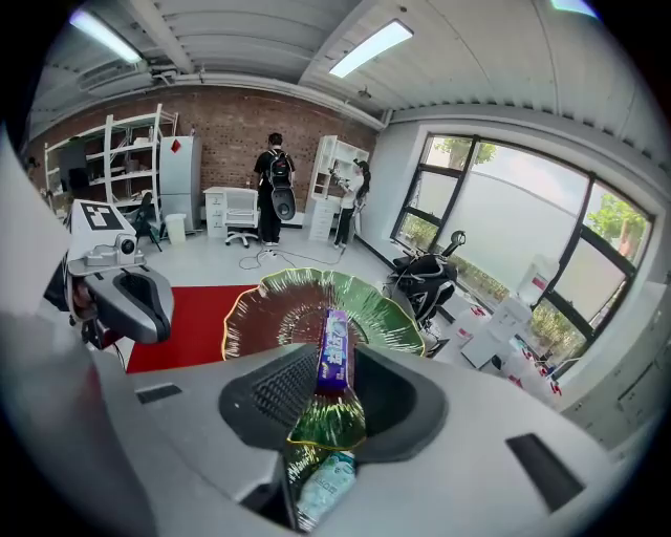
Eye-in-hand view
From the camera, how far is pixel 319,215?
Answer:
2827 mm
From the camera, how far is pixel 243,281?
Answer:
1620 mm
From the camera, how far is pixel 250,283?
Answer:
1655 mm
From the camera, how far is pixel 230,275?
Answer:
1629 mm
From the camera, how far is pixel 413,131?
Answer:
2159 mm
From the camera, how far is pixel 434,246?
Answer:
2383 mm
